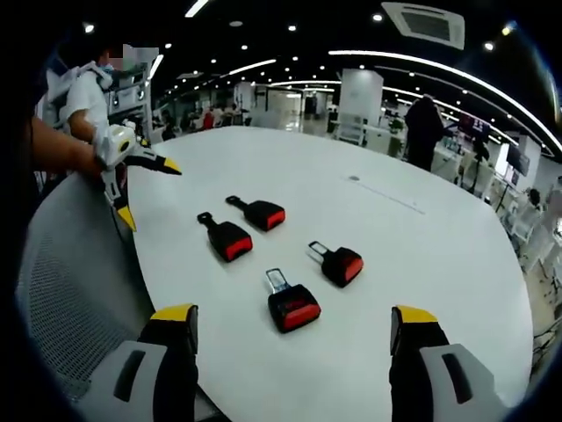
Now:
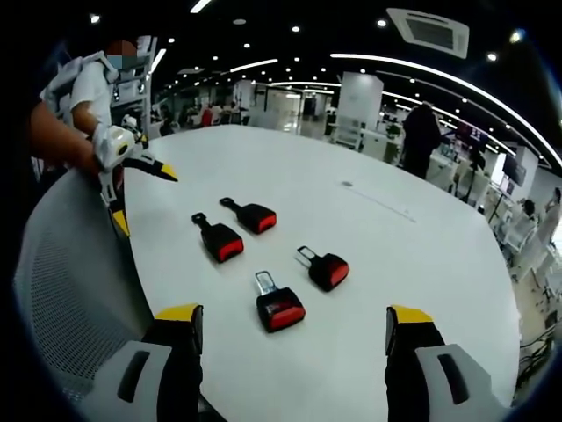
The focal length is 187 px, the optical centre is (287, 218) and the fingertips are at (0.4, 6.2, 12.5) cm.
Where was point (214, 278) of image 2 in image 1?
[223, 277]
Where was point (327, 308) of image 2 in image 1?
[342, 304]
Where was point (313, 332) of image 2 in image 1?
[328, 330]
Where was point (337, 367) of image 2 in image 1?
[352, 366]
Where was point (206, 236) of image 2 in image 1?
[213, 235]
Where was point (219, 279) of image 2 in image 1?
[228, 278]
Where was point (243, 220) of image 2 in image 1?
[250, 217]
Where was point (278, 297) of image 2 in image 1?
[291, 295]
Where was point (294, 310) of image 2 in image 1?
[309, 308]
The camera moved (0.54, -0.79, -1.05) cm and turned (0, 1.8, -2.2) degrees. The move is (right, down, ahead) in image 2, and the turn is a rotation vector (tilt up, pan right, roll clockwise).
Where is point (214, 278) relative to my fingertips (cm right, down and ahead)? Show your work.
Match in image 1: (223, 277)
Lens distortion: small
Corrected for the turn = (223, 277) rotated by (0, -1.8, 2.2) degrees = (214, 275)
Shift in y = 275 - 278 = -3 px, too small to triangulate
Estimated depth ≈ 25.6 cm
Right of the camera ≈ -10.8 cm
Down from the camera ≈ 8.9 cm
From the fingertips = (right, down, depth) - fingertips = (-10.8, 8.9, 25.6) - (0.4, 6.2, 12.5) = (-11.2, 2.7, 13.1) cm
If I closed now, would that point be between the fingertips? no
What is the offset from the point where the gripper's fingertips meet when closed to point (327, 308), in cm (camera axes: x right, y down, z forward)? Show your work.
Match in image 1: (342, 304)
Lens distortion: too large to triangulate
Estimated depth ≈ 23.4 cm
Right of the camera ≈ 5.7 cm
Down from the camera ≈ 12.4 cm
From the fingertips = (right, down, depth) - fingertips = (5.7, 12.4, 23.4) - (0.4, 6.2, 12.5) = (5.3, 6.2, 10.9) cm
If I closed now, would that point be between the fingertips? no
